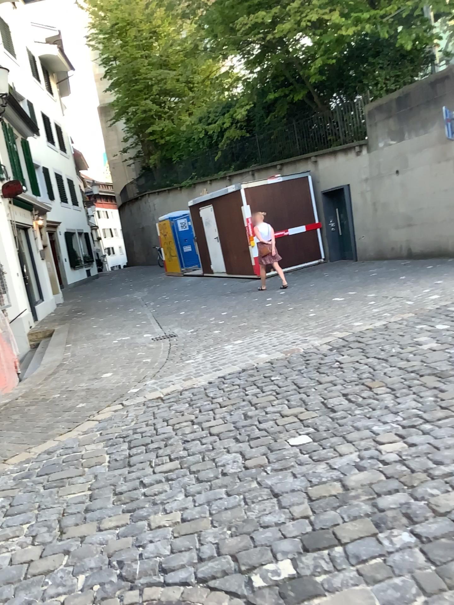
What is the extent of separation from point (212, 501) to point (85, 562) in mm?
670

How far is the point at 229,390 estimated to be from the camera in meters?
4.41

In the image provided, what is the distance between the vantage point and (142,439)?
362 centimetres

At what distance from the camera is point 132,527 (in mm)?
2439

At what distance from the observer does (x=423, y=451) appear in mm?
2607

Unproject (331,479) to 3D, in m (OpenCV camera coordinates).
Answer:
(0.53, 0.92, 2.51)

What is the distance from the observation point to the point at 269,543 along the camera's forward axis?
6.82 feet

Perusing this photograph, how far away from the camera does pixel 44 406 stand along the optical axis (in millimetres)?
4801

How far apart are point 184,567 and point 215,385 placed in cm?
262

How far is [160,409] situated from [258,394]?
83cm

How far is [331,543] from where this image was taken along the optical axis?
2.00 m

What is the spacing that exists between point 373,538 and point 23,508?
1950mm

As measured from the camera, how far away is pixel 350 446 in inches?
112

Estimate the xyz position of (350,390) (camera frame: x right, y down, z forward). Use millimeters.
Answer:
(945, 717, 3820)

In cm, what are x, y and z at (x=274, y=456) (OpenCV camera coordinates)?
(28, 94, 294)

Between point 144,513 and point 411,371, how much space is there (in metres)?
2.42

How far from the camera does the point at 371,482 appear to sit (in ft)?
7.89
